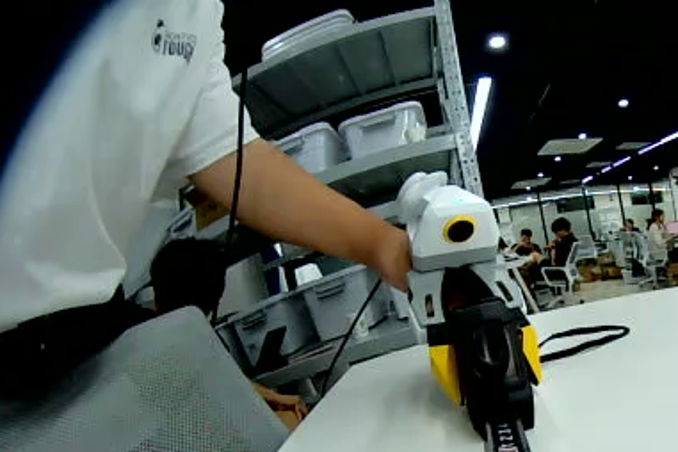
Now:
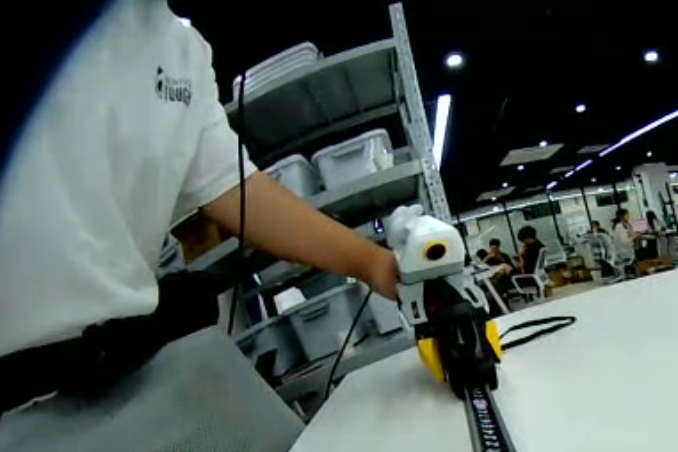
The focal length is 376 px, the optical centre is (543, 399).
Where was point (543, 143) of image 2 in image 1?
[582, 135]
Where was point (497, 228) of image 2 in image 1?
[529, 218]
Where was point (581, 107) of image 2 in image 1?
[623, 102]
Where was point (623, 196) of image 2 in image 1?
[658, 197]
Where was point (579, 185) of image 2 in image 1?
[614, 182]
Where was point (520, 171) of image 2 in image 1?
[557, 163]
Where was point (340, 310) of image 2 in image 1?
[358, 289]
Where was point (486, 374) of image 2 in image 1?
[522, 406]
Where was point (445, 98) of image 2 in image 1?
[486, 81]
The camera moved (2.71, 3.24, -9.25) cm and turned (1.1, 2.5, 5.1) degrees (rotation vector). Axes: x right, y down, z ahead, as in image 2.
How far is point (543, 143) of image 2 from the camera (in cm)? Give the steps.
Same point in image 1: (582, 135)
Lens distortion: too large to triangulate
Estimated depth ≈ 460.7 cm
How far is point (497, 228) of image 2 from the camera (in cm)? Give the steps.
Same point in image 1: (529, 218)
Lens distortion: too large to triangulate
Estimated depth ≈ 543.8 cm
